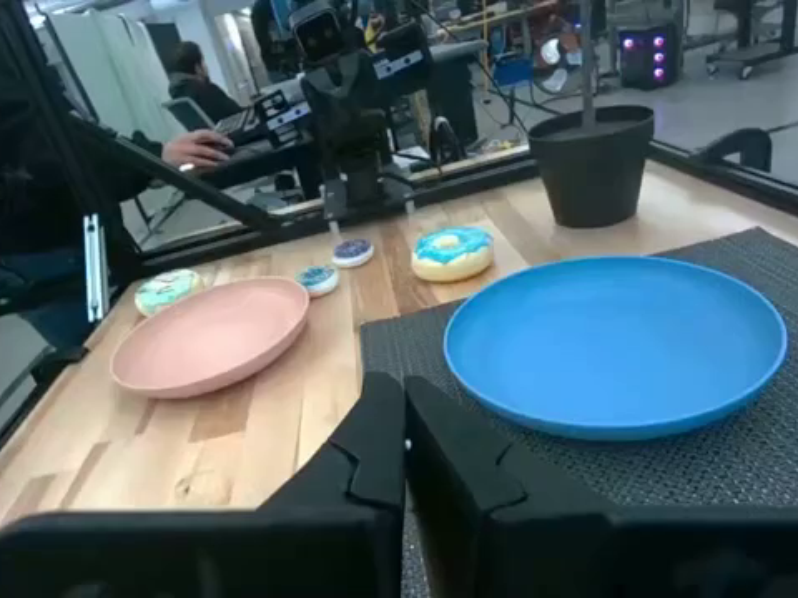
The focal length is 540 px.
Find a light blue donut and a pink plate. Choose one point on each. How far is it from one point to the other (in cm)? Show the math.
Light blue donut: pixel (474, 240), depth ≈ 52.8 cm
Pink plate: pixel (220, 334), depth ≈ 53.9 cm
Difference across the image ≈ 26.7 cm
Depth difference = 53.9 − 52.8 = 1.1 cm
Straight-line distance = √(difference across the image² + depth difference²) = √(26.7² + 1.1²) = 26.7 cm
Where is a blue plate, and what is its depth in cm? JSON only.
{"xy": [607, 348], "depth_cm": 36.1}
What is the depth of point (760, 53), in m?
3.672
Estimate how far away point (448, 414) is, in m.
0.086
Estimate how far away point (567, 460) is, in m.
0.299
